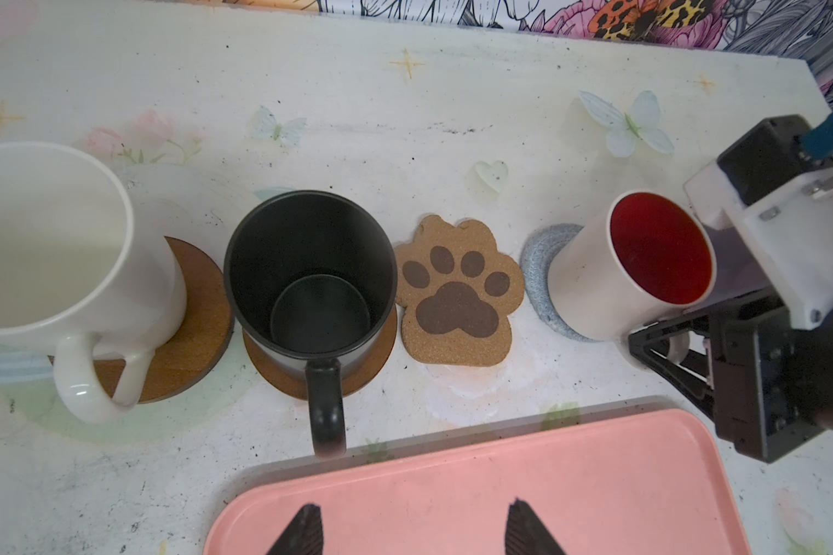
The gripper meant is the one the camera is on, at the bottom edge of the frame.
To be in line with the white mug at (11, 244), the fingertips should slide 19.5 centimeters left.
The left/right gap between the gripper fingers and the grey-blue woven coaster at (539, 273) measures 10.4 centimeters right.
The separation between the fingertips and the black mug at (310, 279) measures 19.9 centimeters.
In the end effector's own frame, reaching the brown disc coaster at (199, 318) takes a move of 14.7 centimeters left, 2.4 centimeters down and 15.9 centimeters forward.
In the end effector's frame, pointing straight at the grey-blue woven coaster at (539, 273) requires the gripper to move down.
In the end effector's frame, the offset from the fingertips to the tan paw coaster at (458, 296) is 3.2 centimeters right, 3.1 centimeters down and 21.0 centimeters forward.
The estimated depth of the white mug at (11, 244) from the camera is 17.7 centimeters.
